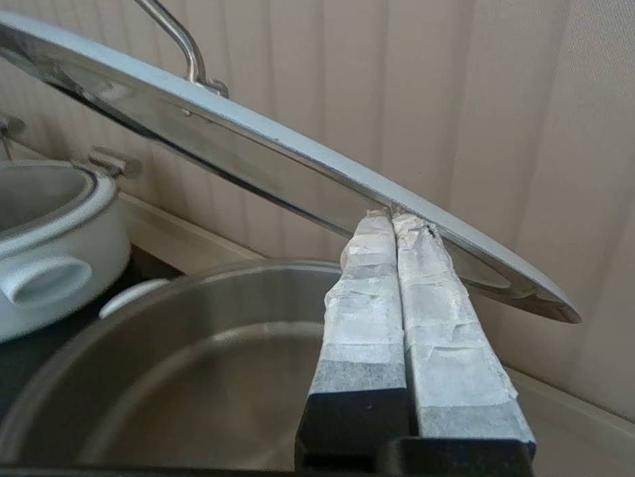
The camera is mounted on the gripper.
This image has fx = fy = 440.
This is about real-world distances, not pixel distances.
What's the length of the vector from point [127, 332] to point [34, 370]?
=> 16.4 centimetres
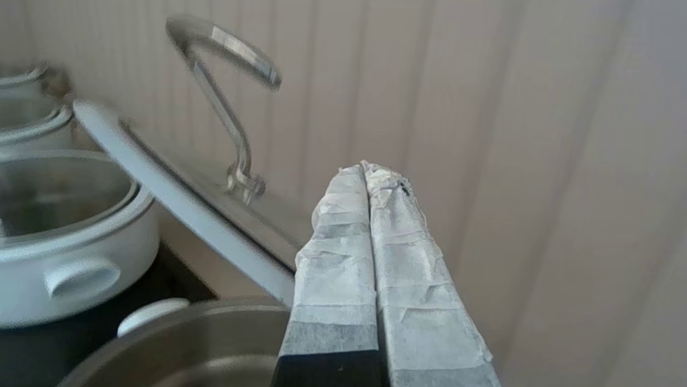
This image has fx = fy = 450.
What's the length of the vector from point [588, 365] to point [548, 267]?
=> 8.0 centimetres
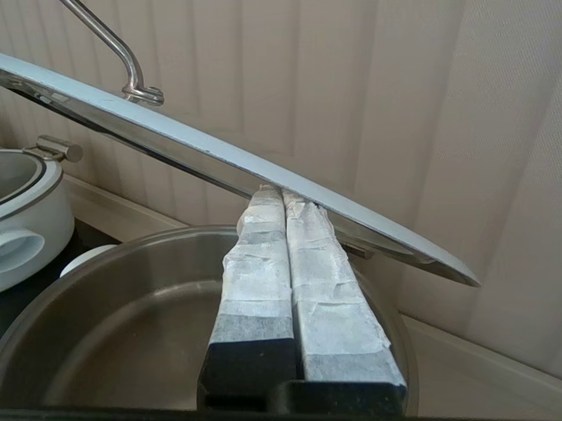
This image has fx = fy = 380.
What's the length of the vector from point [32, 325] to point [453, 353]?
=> 40.3 centimetres
